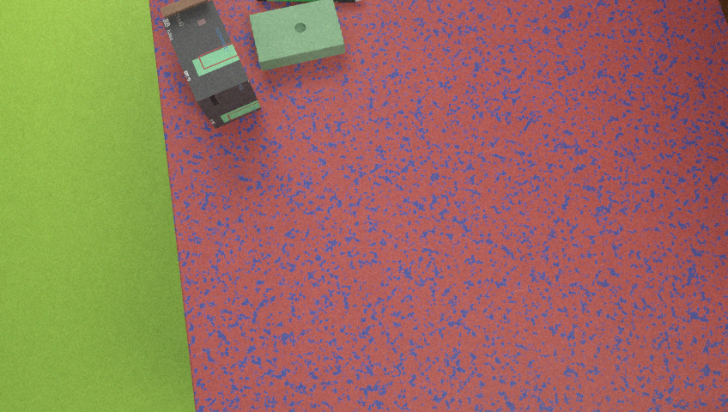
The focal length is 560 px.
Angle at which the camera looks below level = 77 deg
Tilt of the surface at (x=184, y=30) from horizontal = 0 deg
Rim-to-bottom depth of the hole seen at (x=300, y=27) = 0.2 inches
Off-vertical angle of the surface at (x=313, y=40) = 90 deg
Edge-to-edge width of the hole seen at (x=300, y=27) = 0.5 inches
